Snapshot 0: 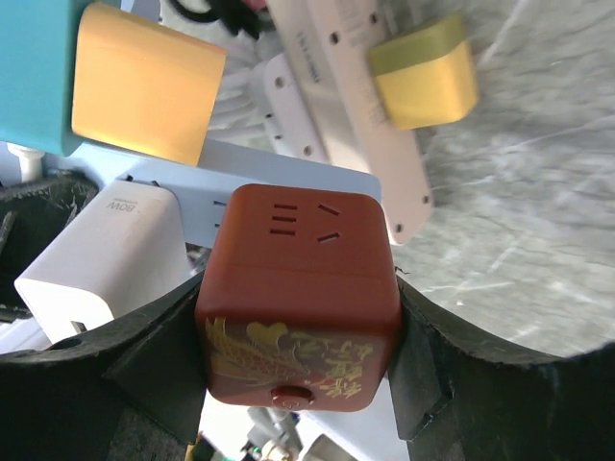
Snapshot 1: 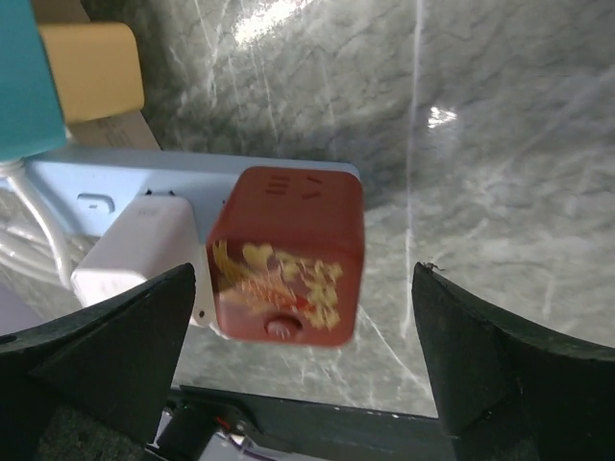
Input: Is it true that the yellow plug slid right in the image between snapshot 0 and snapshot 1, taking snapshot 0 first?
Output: No
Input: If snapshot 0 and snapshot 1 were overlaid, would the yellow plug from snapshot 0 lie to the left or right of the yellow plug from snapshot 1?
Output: Right
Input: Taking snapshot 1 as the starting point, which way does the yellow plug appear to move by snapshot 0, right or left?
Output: Right
